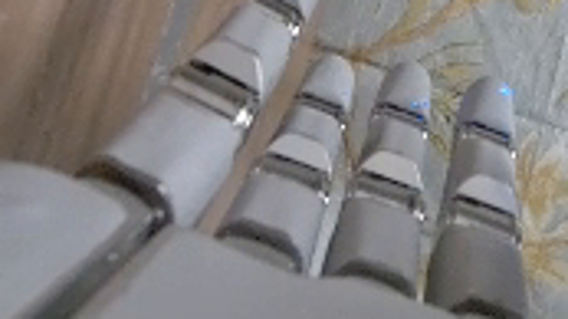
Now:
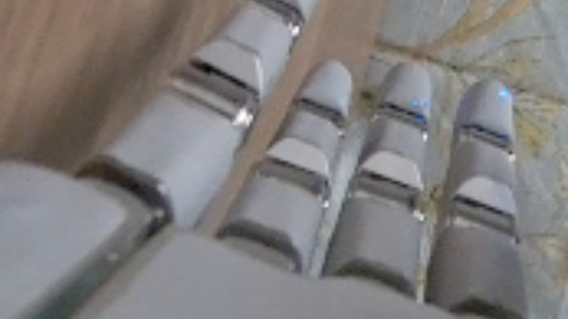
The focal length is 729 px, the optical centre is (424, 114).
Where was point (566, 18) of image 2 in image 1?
[503, 22]
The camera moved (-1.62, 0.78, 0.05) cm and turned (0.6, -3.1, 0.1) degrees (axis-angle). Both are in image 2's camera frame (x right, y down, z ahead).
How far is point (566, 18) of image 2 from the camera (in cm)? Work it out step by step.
In image 1: (503, 22)
Lens distortion: small, but non-square pixels can throw off triangulation
Estimated depth ~ 50.7 cm
